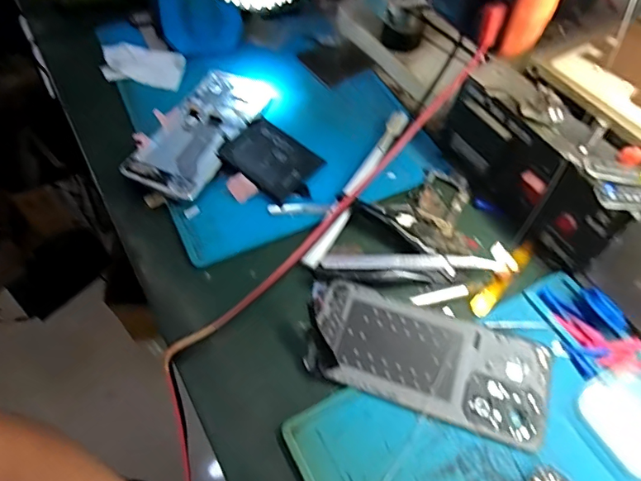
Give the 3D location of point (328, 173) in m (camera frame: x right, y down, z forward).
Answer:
(0.006, -0.060, 0.428)

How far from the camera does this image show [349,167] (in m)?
0.439

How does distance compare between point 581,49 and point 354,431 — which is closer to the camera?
point 354,431

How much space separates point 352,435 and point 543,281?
0.619 ft

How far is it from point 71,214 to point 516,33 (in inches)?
42.03

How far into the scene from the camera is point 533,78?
15.01 inches

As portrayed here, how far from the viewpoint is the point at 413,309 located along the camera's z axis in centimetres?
35.5

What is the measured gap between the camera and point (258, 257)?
380 mm

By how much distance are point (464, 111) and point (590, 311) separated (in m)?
0.179

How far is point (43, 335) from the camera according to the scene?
1103 mm

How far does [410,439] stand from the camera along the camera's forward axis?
308 millimetres

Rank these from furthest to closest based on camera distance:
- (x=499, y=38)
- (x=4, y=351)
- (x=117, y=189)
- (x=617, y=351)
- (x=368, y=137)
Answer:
(x=4, y=351)
(x=368, y=137)
(x=117, y=189)
(x=617, y=351)
(x=499, y=38)

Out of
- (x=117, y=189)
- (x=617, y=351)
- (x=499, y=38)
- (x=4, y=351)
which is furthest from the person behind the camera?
(x=4, y=351)

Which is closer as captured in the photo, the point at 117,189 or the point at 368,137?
the point at 117,189

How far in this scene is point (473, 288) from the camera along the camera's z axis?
37.2 cm

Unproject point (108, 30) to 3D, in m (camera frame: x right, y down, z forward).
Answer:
(-0.227, -0.224, 0.503)

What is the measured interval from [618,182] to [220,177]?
29.0 centimetres

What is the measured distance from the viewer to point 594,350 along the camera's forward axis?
34.4 centimetres

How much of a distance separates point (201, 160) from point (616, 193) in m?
0.310

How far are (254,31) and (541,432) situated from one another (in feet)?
1.488

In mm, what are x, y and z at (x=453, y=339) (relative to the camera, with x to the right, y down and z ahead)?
(91, 68, 339)

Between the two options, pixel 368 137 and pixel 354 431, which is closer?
pixel 354 431

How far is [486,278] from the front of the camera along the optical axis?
381mm
